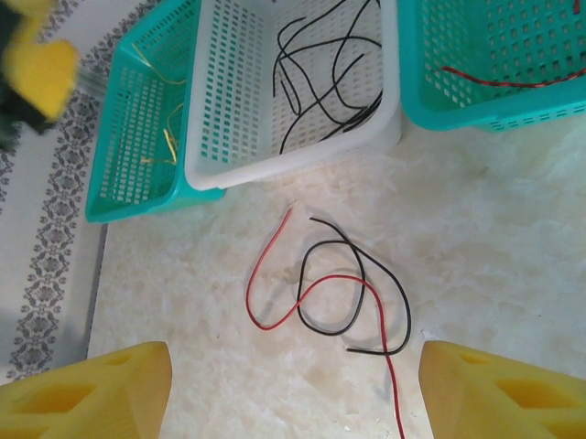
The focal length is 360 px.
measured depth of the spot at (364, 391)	34.4 centimeters.
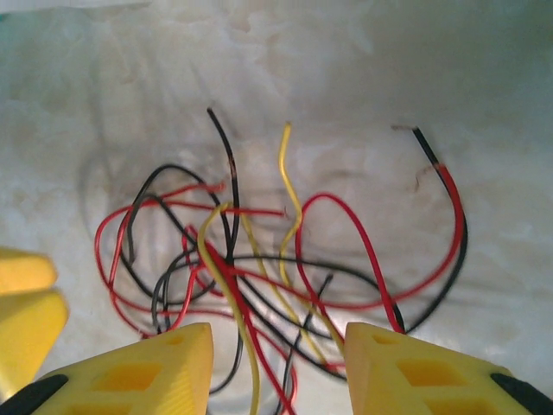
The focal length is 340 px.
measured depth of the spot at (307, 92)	18.3 centimeters.
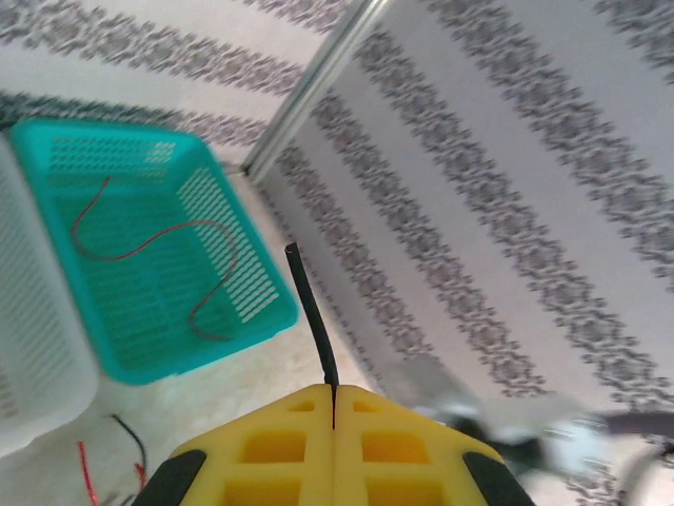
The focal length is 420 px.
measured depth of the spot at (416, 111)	66.0 centimeters.
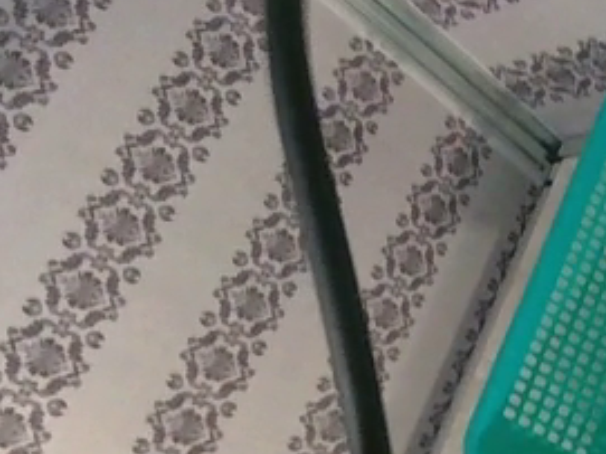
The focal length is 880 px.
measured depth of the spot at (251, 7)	79.5 centimeters.
